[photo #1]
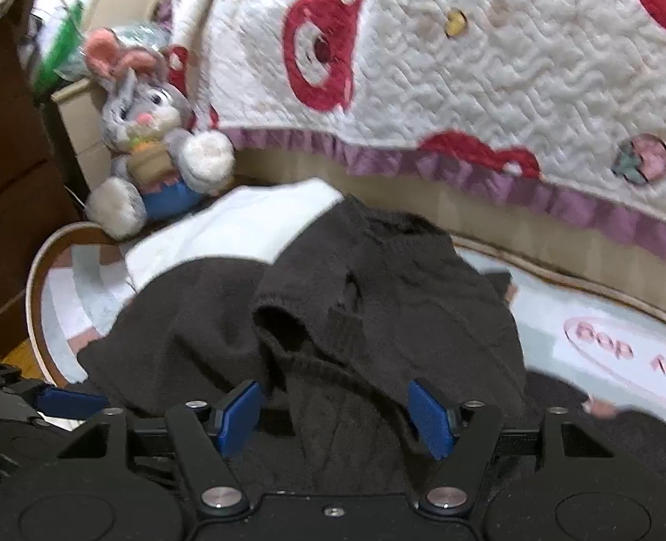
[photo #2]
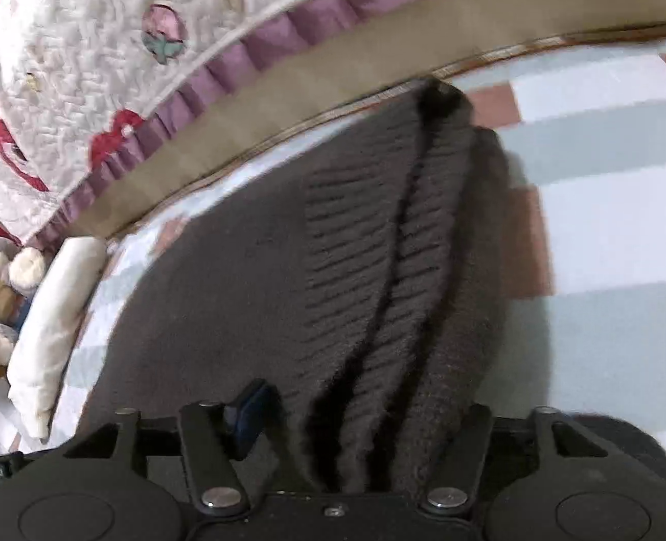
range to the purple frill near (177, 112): 0.43 m
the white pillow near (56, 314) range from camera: 0.51 m
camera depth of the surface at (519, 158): 0.21 m
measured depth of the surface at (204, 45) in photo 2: 0.35 m
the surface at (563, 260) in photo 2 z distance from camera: 0.16 m
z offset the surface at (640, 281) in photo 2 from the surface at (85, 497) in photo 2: 0.08 m
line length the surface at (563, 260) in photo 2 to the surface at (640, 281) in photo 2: 0.04 m
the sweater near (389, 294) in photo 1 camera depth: 0.38 m
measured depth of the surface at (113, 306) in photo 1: 0.56 m
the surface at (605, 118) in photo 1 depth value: 0.34 m
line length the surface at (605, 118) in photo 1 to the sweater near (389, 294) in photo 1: 0.33 m
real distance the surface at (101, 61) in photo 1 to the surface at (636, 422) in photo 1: 1.07 m
